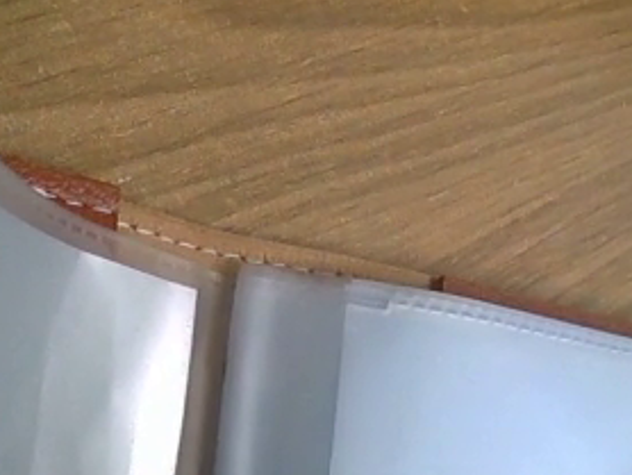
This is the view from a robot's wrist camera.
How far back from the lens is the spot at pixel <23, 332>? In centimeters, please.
around 8.3 centimeters
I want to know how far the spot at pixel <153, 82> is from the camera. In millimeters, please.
around 108 millimeters
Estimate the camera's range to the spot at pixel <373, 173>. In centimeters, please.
around 12.3 centimeters
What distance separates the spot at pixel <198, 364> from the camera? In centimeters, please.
around 9.9 centimeters
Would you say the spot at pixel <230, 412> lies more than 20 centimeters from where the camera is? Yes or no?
no
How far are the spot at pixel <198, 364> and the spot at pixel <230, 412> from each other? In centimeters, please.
around 0.6 centimeters
